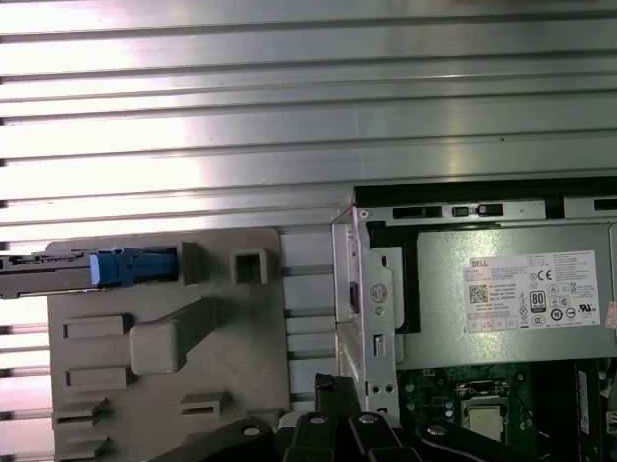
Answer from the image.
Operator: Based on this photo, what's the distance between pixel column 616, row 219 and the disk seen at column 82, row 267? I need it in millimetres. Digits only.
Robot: 302
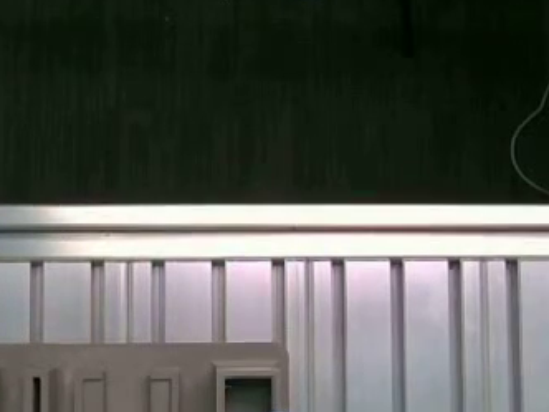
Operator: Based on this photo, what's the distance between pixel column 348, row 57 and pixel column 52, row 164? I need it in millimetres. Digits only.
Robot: 612
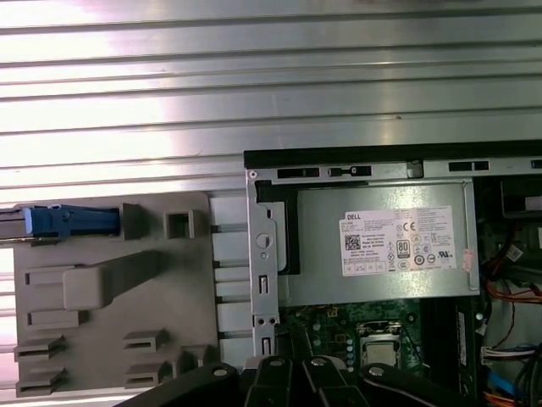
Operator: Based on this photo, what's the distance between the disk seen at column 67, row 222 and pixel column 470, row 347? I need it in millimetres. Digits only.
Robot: 384
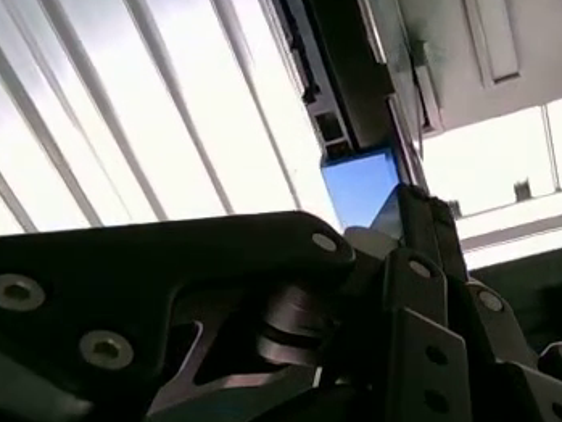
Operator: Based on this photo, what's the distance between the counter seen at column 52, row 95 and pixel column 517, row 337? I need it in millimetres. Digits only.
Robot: 302
